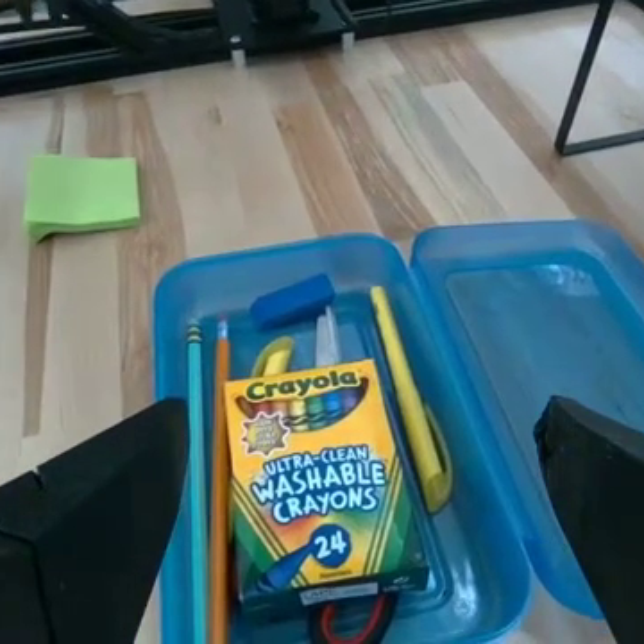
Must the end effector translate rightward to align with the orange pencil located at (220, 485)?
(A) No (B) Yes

A

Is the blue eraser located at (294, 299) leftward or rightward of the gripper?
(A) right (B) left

B

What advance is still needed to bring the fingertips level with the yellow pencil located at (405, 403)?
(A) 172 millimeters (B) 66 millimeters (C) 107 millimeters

A

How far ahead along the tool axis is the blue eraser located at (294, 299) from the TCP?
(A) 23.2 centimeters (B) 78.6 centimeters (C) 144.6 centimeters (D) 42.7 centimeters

A

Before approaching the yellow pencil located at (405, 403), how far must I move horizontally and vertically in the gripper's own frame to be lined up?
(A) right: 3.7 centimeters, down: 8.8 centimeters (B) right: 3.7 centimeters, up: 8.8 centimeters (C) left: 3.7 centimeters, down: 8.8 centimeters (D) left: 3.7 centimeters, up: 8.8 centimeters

A

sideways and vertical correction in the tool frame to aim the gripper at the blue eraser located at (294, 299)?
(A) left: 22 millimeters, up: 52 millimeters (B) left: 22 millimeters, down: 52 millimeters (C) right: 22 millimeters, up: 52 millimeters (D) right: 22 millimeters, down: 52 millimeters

B

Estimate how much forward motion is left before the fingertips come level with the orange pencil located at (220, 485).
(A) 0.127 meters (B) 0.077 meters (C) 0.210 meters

A

